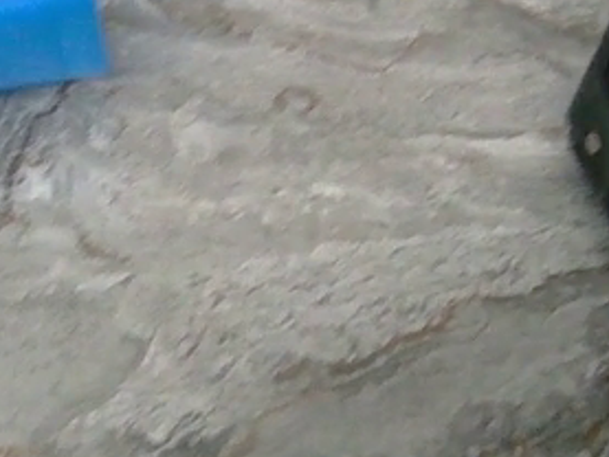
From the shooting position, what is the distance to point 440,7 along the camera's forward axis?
1.001 feet

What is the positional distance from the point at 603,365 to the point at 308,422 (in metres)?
0.080

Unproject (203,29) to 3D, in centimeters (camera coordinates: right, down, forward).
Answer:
(-3.5, -6.9, 29.3)

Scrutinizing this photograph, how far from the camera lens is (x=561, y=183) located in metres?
0.269

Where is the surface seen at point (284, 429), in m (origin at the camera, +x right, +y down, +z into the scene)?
(-0.005, 0.050, 0.223)

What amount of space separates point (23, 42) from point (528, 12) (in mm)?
178

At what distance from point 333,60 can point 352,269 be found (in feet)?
0.262

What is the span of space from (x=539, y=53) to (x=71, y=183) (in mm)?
164

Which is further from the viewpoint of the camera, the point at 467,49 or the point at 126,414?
the point at 467,49

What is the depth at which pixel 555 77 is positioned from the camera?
11.48 inches

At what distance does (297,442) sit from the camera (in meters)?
0.222

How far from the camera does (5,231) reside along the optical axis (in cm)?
24.7

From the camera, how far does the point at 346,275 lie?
0.247m

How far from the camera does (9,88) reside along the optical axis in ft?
0.897

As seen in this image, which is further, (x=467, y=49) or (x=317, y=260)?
(x=467, y=49)

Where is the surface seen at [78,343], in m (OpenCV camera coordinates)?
(-0.060, 0.030, 0.231)

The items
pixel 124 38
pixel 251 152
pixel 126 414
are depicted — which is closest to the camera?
pixel 126 414

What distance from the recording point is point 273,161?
0.266 meters

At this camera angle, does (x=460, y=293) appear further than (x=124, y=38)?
No

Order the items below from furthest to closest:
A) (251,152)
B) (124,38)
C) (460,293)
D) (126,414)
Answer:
(124,38) → (251,152) → (460,293) → (126,414)

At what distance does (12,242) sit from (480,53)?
0.166 metres

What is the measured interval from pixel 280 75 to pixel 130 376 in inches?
4.42

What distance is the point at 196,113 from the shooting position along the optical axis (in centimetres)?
27.4
